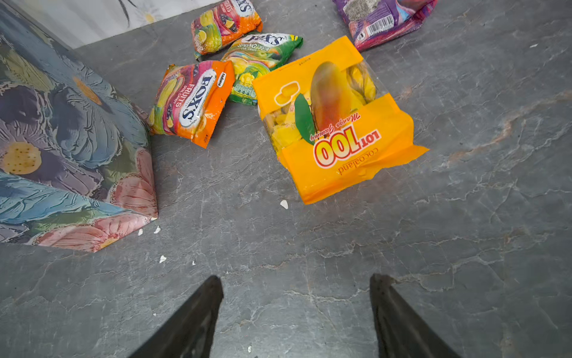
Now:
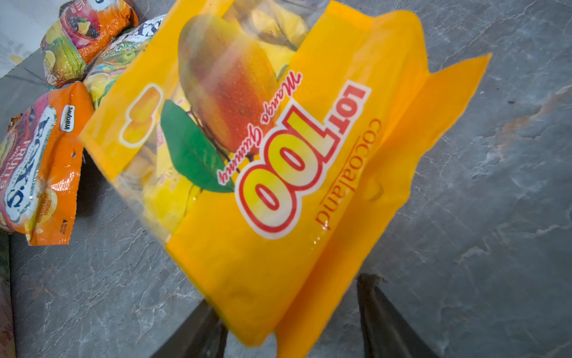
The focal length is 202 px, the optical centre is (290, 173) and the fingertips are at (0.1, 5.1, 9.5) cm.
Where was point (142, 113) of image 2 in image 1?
[286, 92]
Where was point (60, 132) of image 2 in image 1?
[216, 86]
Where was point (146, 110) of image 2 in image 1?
[288, 91]
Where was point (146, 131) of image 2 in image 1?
[286, 101]
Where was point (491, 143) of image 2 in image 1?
[445, 159]
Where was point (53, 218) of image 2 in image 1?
[202, 131]
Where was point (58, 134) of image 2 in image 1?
[215, 86]
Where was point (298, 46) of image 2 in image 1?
[365, 103]
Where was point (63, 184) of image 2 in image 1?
[211, 115]
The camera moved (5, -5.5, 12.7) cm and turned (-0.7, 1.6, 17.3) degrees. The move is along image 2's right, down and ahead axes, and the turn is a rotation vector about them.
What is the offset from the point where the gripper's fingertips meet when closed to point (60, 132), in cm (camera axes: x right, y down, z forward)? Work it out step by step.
In image 1: (216, 86)
Lens distortion: small
Corrected for the turn = (216, 86) rotated by (0.7, -1.6, -17.3) degrees = (186, 109)
Disparity in x = 186 - 60 = 126 px
Pixels from centre = 186 - 290 = -104 px
Depth = (focal length · move right - pixels from centre · move ahead) / disparity = (202 · 5 - (-104) · 12.7) / 126 = (1010 - (-1320.8)) / 126 = 2330.8 / 126 = 18.5 cm
Right of the camera ≈ -21.2 cm
Down from the camera ≈ -3.5 cm
From the fingertips = (right, down, depth) - fingertips = (-21.2, -3.5, 18.5) - (0.1, 5.1, 9.5) = (-21.3, -8.6, 9.0) cm
Would the fingertips close on that exact spot? no
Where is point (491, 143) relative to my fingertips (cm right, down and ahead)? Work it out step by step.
In image 1: (445, 159)
Lens distortion: small
Corrected for the turn = (445, 159) rotated by (0.7, -1.6, -17.3) degrees = (425, 113)
Disparity in x = 425 - 491 = -66 px
Pixels from centre = 425 - 290 = 135 px
Depth = (focal length · move right - pixels from centre · move ahead) / disparity = (202 · 5 - 135 · 12.7) / (-66) = (1010 - 1714.5) / (-66) = -704.5 / (-66) = 10.7 cm
Right of the camera = (x - centre x) · depth / focal length = (491 - 290) · 10.7 / 202 = 10.6 cm
Down from the camera = (y - centre y) · depth / focal length = (143 - 173) · 10.7 / 202 = -1.6 cm
From the fingertips = (right, down, depth) - fingertips = (10.6, -1.6, 10.7) - (0.1, 5.1, 9.5) = (10.5, -6.7, 1.2) cm
Would the fingertips close on that exact spot? no
